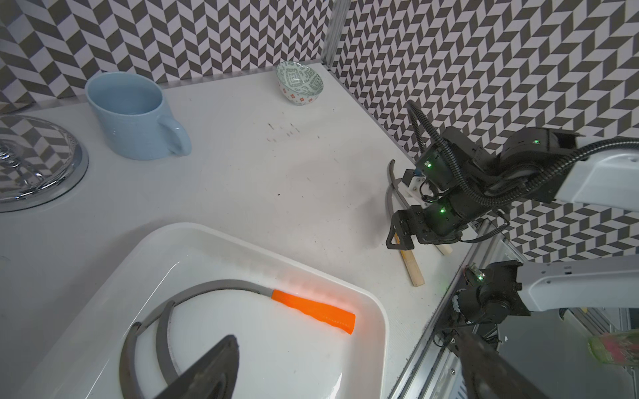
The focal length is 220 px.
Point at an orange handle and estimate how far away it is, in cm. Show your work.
Location: (327, 313)
Edges: (275, 289), (354, 325)
Size in pixels = sqrt((354 - 275)^2 + (325 - 289)^2) = 87 px
Actual size: about 14.3 cm
Depth = focal length * actual size / size in pixels = 220 * 14.3 / 87 = 36.2 cm
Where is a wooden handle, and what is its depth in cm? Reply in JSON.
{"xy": [407, 259], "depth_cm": 48.5}
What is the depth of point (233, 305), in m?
0.336
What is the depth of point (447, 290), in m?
0.502
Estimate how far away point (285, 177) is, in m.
0.473
